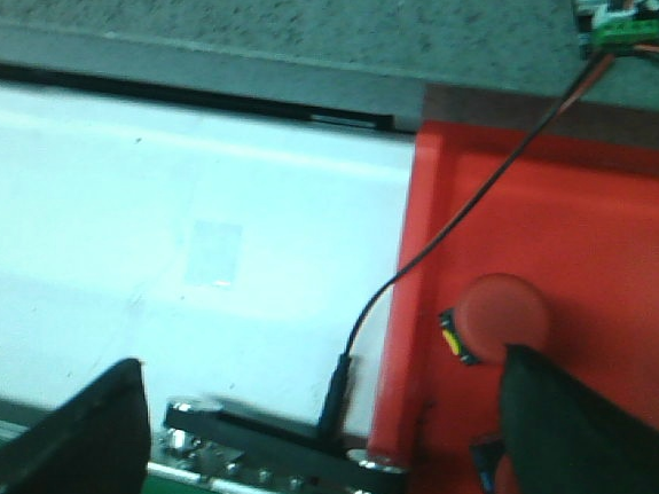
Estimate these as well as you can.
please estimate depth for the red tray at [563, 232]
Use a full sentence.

From the lens, the red tray at [563, 232] is about 30.7 centimetres away.

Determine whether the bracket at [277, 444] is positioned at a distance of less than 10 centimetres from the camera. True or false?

false

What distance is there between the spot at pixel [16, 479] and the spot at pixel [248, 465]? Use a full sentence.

Measured in 3D, the distance from the spot at pixel [16, 479] to the spot at pixel [248, 465] is 18.5 centimetres.

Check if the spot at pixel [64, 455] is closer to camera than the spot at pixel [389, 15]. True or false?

true

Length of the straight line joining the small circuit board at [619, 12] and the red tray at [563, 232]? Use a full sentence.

The small circuit board at [619, 12] and the red tray at [563, 232] are 12.3 centimetres apart.

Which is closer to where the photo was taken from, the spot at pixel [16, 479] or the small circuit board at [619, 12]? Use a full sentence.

Comparing how far the spot at pixel [16, 479] and the small circuit board at [619, 12] are from the camera, the nearer is the spot at pixel [16, 479].

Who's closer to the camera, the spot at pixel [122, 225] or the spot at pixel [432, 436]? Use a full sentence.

Checking the spot at pixel [122, 225] against the spot at pixel [432, 436], the one with less depth is the spot at pixel [432, 436].

